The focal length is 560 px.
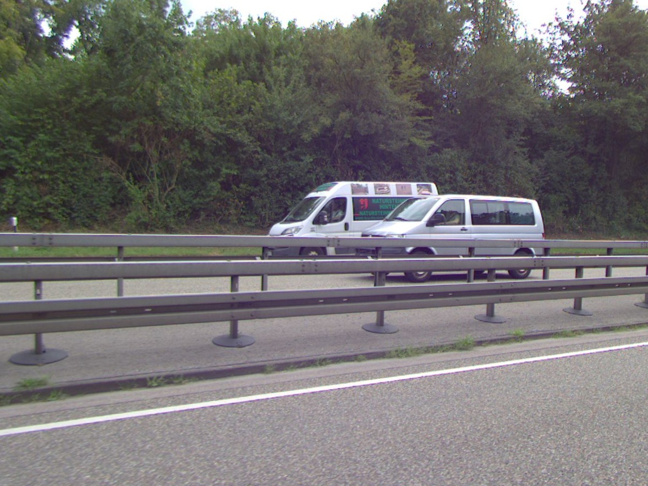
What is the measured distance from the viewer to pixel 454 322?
25.5 feet

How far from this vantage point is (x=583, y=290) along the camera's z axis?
8890 mm

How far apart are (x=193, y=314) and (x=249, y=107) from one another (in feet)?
67.0

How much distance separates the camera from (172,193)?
22.7m

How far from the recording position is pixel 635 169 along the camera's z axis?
3825 centimetres

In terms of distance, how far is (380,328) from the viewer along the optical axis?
289 inches

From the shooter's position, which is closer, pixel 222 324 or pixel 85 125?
pixel 222 324

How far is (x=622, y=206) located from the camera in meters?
37.0

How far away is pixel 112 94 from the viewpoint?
21326mm

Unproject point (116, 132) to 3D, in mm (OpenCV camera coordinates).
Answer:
(-8055, -4170, 22754)

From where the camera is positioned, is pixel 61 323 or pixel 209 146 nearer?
pixel 61 323

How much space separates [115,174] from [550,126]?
87.0ft

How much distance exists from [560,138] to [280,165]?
2069 centimetres

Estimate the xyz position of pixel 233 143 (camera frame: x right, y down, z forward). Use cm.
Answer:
(-401, -436, 2568)

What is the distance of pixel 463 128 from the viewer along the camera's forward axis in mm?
30626

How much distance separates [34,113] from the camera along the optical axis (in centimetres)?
2077

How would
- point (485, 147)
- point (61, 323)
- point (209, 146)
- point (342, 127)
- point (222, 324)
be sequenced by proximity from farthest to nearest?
point (485, 147), point (342, 127), point (209, 146), point (222, 324), point (61, 323)

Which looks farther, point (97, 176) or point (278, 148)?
point (278, 148)

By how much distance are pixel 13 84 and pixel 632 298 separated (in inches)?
953

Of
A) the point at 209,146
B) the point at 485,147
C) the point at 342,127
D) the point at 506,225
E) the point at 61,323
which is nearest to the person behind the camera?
the point at 61,323

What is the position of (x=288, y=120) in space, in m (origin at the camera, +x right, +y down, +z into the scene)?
(-1.50, -5.11, 24.32)

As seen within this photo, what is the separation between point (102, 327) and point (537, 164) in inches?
1230

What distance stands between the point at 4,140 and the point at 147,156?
224 inches
